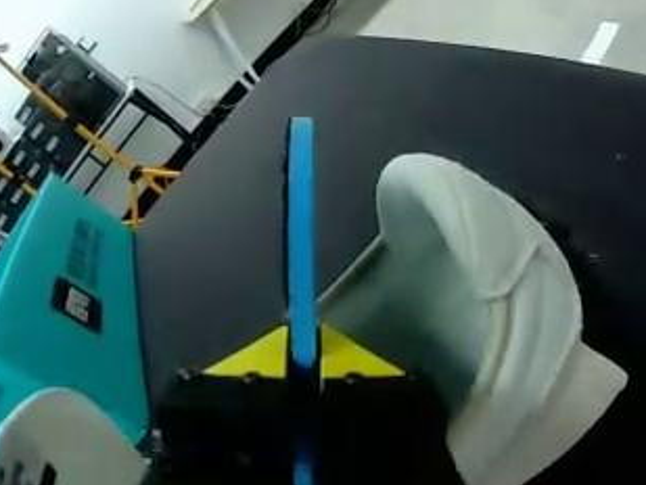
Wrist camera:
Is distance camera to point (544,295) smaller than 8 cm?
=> No
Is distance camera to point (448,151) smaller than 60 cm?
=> Yes
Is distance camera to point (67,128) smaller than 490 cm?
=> Yes
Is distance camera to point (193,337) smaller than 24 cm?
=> No
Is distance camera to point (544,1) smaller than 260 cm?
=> Yes
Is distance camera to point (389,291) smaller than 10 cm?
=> No
